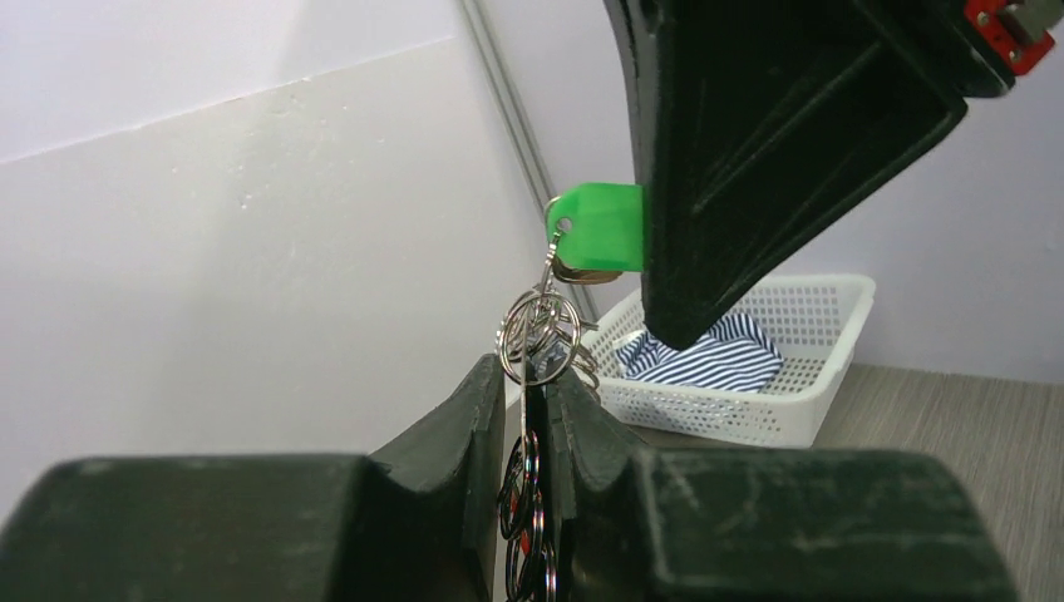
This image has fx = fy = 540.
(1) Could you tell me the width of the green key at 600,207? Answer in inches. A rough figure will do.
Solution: That'd be about 1in.
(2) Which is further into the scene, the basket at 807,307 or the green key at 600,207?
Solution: The basket.
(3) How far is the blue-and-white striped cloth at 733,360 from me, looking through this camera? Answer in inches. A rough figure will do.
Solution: Somewhere near 29in.
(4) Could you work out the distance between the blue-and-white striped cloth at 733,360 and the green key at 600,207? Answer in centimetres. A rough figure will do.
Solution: Approximately 65cm.
